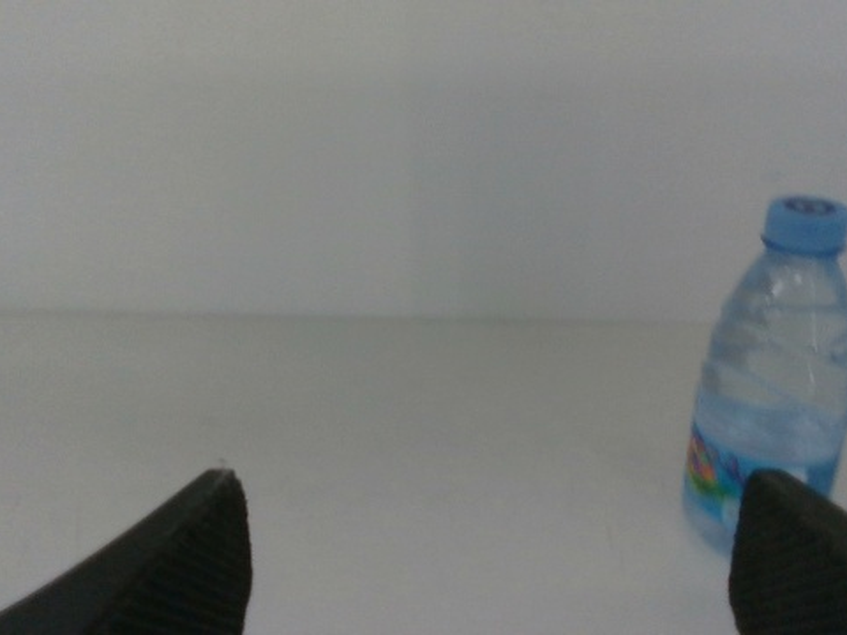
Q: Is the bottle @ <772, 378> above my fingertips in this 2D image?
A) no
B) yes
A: B
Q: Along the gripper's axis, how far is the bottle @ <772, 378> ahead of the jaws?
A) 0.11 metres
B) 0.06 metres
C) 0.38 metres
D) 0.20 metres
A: D
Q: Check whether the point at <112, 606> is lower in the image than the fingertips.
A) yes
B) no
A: A
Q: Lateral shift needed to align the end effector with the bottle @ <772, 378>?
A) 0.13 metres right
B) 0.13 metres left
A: A
